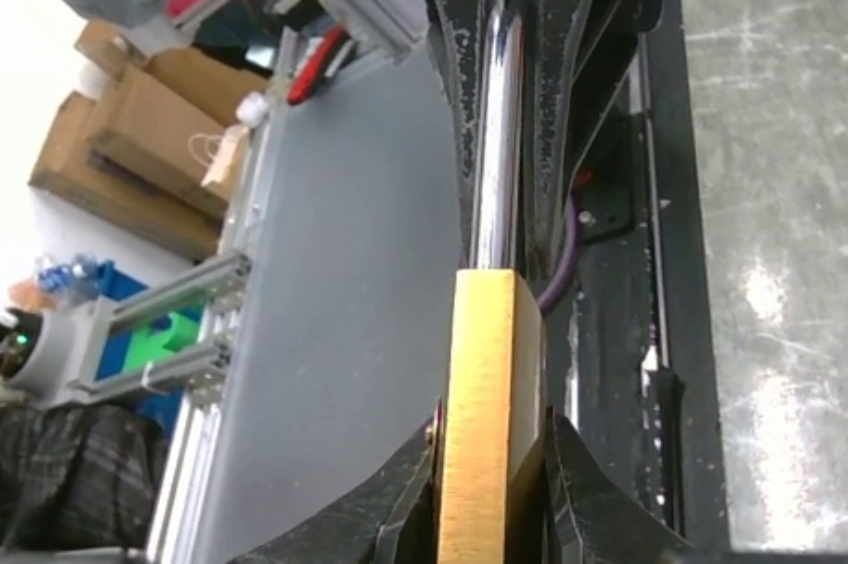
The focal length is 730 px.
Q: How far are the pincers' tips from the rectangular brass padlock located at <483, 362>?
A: 1.9 inches from the fingertips.
